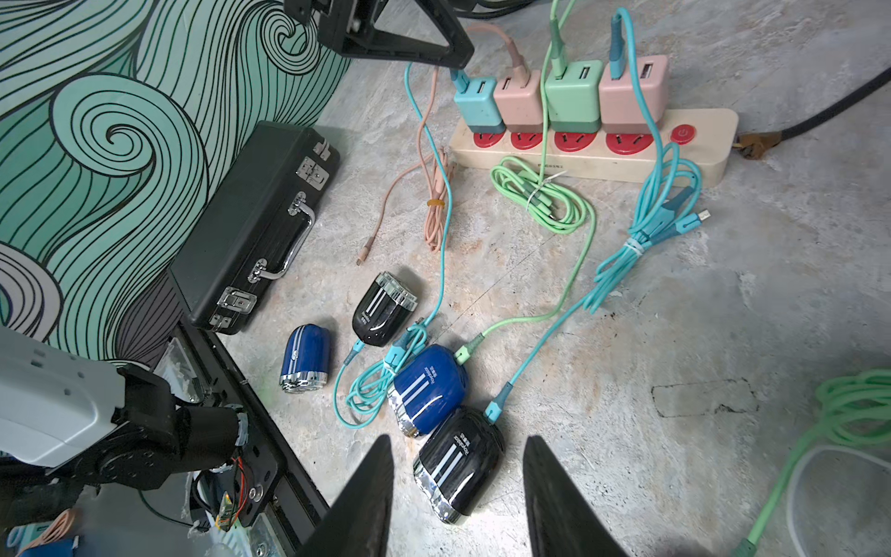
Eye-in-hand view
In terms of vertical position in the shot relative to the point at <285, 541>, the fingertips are further up.
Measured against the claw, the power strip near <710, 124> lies right.
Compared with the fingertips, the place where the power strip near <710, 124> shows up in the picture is higher.
